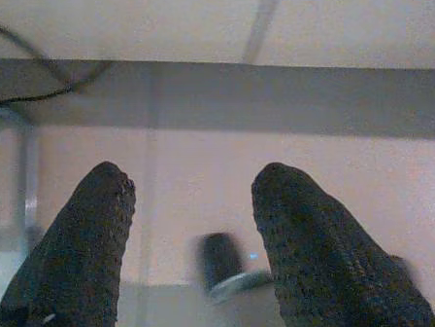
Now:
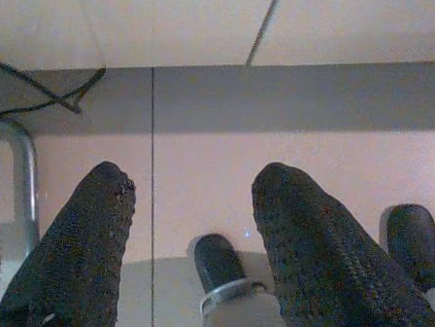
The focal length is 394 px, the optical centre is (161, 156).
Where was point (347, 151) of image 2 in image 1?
[344, 157]
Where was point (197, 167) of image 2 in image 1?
[195, 165]
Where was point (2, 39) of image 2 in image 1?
[12, 26]
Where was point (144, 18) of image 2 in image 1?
[149, 12]
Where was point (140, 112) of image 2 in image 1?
[143, 107]
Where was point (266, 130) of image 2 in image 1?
[265, 132]
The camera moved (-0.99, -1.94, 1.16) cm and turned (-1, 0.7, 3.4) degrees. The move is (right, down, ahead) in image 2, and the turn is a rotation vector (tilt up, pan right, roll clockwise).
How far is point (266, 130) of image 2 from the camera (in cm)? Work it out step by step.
In image 1: (265, 132)
Lens distortion: small
Corrected for the turn = (265, 132) rotated by (1, -0.7, -3.4) degrees = (258, 119)
Disparity in y = 119 - 130 = -11 px
Pixels from centre = 119 - 156 = -37 px
Depth = (focal length * move down - pixels from centre * move ahead) / disparity = (394 * (-1.94) - (-37) * 1.16) / (-11) = (-764.36 - (-42.92)) / (-11) = -721.44 / (-11) = 65.6 cm
